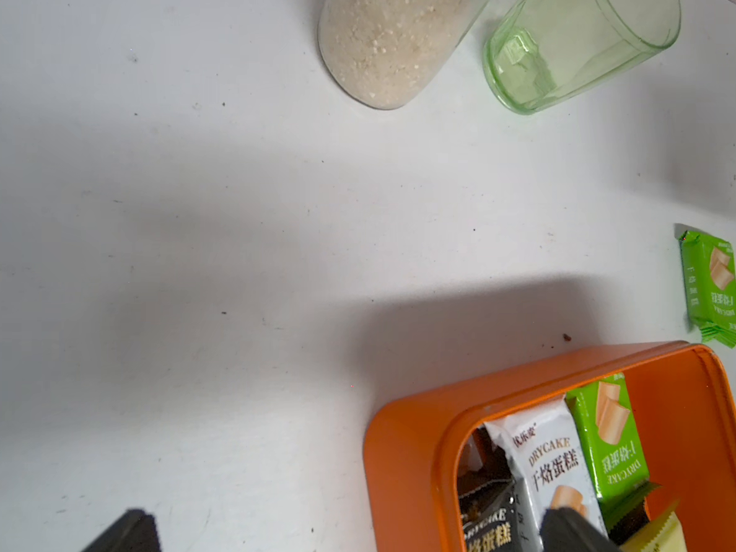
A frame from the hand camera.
Would moving the white packet at 538,442 leftward in the camera view bring it horizontally closer to the green packet at 707,254?
a: yes
b: no
Answer:
b
To approach the green packet at 707,254 from the side facing the translucent green cup, do I come in from the right or left, in the camera view?
a: left
b: right
Answer:
a
If you swept your eyes down from the top edge of the picture, which of the green packet at 707,254 or the translucent green cup would you come to first?
a: the green packet
b: the translucent green cup
Answer:
b
Which side of the white packet at 538,442 is its near side to the gripper, left or right, as the camera sees it?
a: right
b: left
Answer:
b
